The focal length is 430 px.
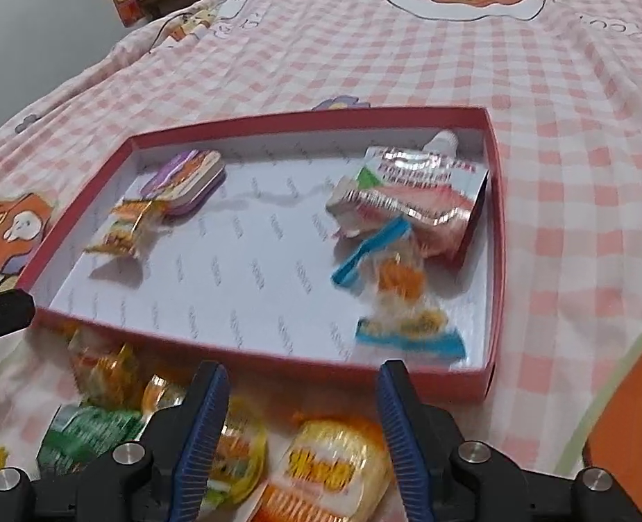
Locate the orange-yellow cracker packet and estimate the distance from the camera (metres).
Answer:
(298, 518), 0.128 metres

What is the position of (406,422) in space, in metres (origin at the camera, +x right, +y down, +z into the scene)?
(0.019, 0.036, 0.090)

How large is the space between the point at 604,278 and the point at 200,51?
0.600m

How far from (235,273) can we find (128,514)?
0.180m

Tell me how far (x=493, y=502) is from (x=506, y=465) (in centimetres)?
1.1

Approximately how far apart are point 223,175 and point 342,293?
0.145 meters

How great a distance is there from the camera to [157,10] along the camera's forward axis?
187.5cm

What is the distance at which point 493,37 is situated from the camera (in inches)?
15.93

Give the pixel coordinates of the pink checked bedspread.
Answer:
(547, 88)

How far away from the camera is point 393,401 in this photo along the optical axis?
0.099 metres

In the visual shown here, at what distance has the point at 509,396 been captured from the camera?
0.157m

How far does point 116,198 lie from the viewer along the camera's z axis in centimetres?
31.7

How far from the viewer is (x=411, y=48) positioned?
0.415 m

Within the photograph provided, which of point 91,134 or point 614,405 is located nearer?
point 614,405

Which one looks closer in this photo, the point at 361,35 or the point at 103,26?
the point at 361,35

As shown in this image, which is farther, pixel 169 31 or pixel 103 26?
pixel 103 26

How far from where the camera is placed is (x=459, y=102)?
0.313 metres

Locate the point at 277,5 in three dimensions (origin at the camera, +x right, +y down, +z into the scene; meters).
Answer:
(-0.066, -0.415, 0.604)

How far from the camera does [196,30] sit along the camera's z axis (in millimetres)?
665
